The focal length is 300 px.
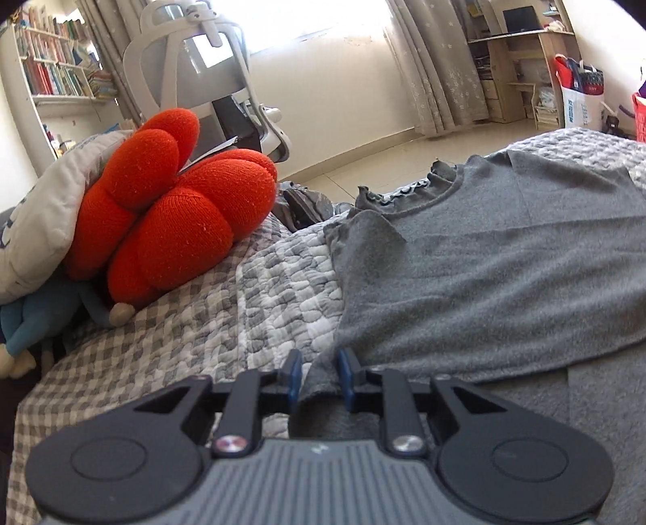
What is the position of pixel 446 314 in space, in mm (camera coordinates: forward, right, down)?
(166, 75, 18)

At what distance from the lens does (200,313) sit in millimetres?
302

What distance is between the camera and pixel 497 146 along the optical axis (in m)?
1.503

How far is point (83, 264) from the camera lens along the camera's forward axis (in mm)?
359

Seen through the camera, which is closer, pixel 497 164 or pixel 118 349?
pixel 497 164

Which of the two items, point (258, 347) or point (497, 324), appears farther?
point (258, 347)

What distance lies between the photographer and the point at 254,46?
1.607m

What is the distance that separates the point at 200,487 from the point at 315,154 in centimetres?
228.5

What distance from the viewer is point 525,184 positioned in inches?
9.38

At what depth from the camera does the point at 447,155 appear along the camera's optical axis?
1.616 meters

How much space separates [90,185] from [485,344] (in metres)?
0.554

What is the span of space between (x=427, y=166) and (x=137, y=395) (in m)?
1.753

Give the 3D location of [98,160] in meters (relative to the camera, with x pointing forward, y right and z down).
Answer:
(0.392, -0.387, -0.218)

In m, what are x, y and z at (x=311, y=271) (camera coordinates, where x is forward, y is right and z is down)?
(0.271, -0.007, -0.011)

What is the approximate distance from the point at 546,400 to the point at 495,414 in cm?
7.1

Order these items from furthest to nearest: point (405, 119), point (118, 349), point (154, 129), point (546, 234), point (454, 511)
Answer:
point (405, 119) → point (154, 129) → point (118, 349) → point (546, 234) → point (454, 511)

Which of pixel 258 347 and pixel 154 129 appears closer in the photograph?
pixel 258 347

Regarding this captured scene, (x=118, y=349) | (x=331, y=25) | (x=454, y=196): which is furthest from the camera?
(x=331, y=25)

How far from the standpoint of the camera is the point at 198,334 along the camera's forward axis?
0.285 m

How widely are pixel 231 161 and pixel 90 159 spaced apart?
0.262 m

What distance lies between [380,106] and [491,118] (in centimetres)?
94.2

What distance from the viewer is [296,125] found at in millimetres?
1967

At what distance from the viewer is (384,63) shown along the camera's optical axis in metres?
1.789
